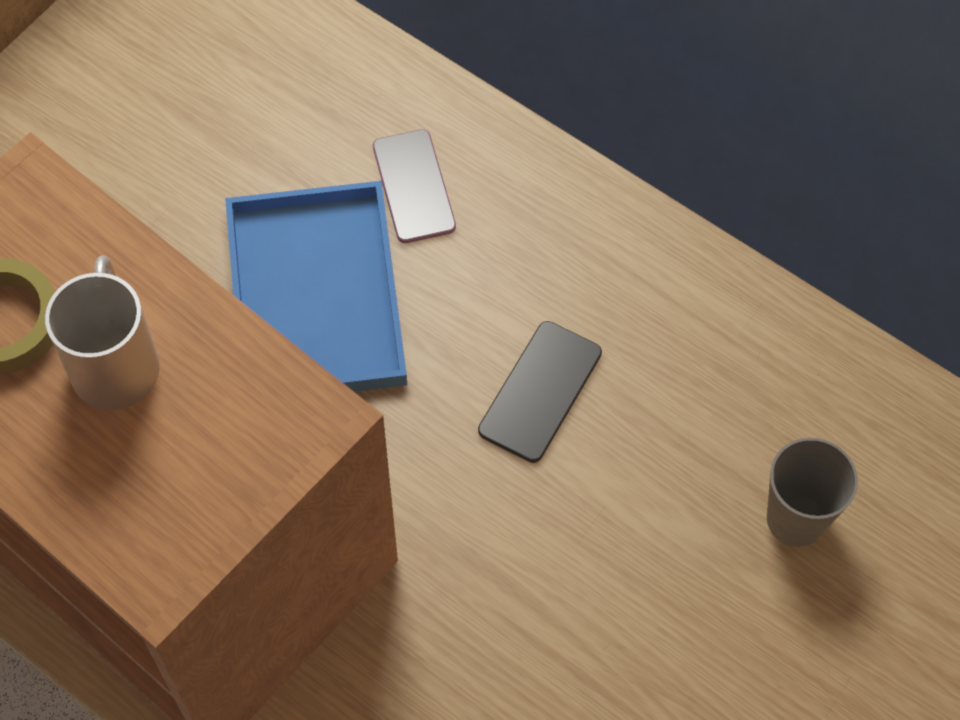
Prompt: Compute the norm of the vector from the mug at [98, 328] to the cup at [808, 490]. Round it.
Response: 0.8 m

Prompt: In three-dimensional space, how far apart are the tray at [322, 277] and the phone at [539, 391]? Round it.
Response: 0.3 m

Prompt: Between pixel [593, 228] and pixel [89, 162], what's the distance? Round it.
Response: 0.6 m

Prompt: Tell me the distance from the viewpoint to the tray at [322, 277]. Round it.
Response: 2.0 m

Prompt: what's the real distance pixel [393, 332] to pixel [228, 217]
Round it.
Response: 0.2 m

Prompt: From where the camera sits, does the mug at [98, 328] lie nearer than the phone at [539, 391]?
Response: yes

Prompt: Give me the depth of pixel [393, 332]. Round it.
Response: 2.0 m

